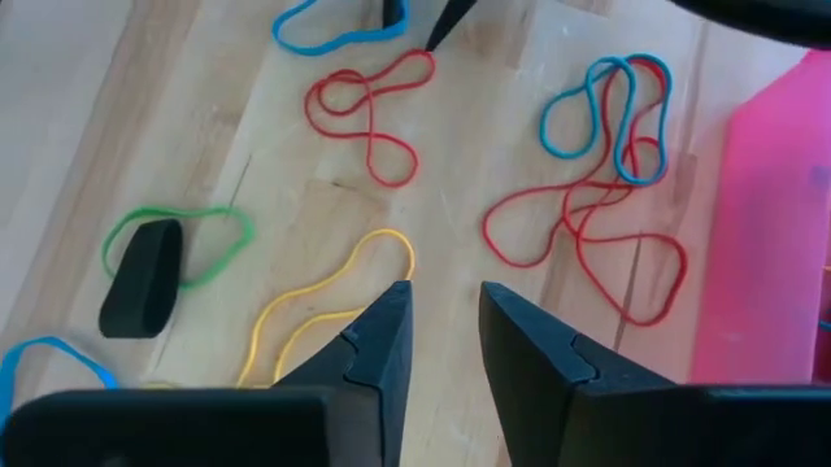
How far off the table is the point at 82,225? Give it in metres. approximately 0.00 m
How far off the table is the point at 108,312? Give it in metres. approximately 0.03 m
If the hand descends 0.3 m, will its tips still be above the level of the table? no
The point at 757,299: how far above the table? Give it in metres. approximately 0.03 m
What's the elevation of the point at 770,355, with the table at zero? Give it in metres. approximately 0.04 m
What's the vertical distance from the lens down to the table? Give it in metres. approximately 0.22 m
